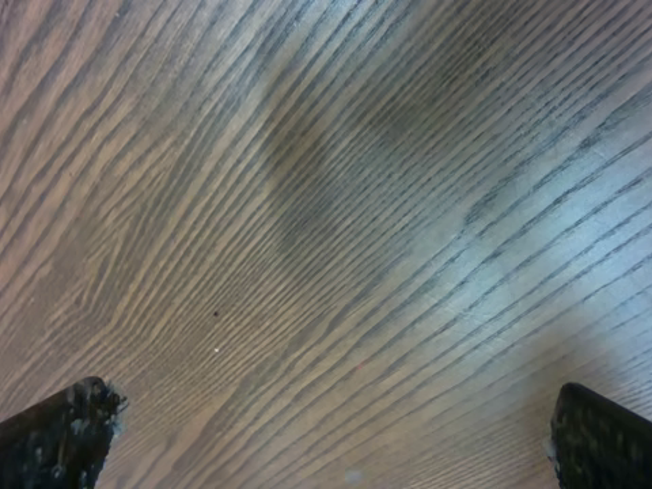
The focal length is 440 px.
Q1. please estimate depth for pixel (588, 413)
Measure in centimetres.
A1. 8.2 centimetres

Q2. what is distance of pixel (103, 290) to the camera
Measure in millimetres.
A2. 218 millimetres

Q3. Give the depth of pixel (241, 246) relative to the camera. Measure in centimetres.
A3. 19.0 centimetres

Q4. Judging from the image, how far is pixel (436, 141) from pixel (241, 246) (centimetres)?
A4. 9.2 centimetres

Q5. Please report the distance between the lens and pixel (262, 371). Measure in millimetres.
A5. 229 millimetres

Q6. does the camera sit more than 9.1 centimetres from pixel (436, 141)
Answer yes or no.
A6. yes

